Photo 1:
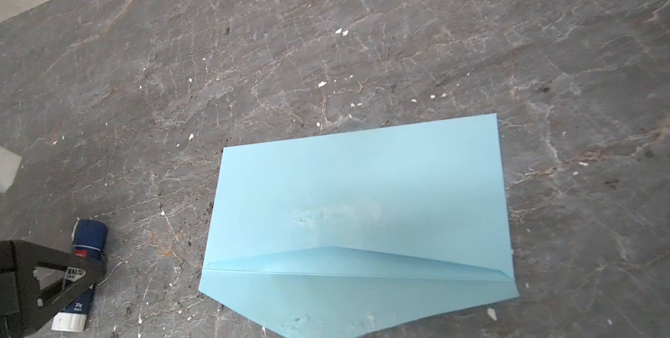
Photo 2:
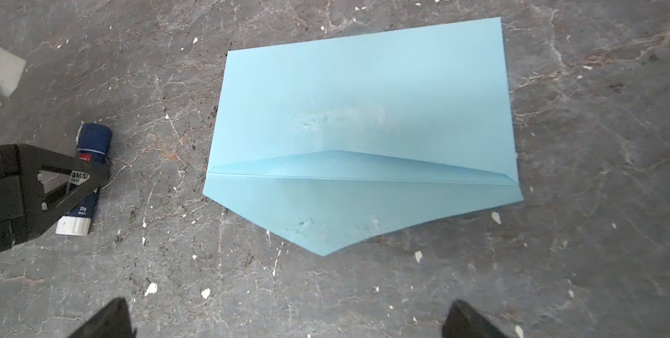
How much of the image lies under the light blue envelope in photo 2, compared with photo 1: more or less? more
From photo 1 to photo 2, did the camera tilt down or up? down
